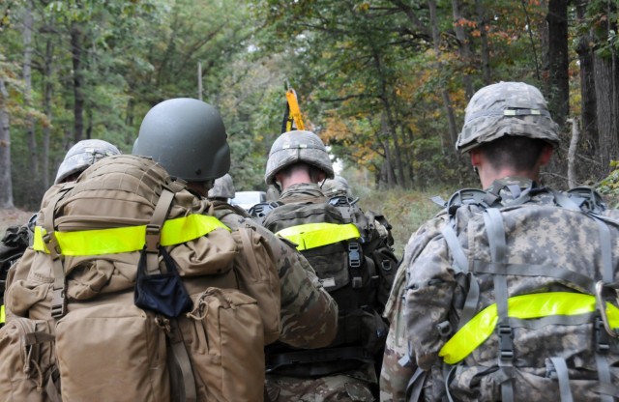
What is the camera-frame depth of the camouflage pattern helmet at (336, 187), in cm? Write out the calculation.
Edge pixels: (321, 186), (349, 186)
Physical size parallel to the image plane ≈ 32.7 cm
Size in pixels = 349 - 321 = 28 px
Focal length ≈ 650 px
Distance from the camera = focal length · physical size / size in pixels = 650 · 32.7 / 28 = 759.1 cm
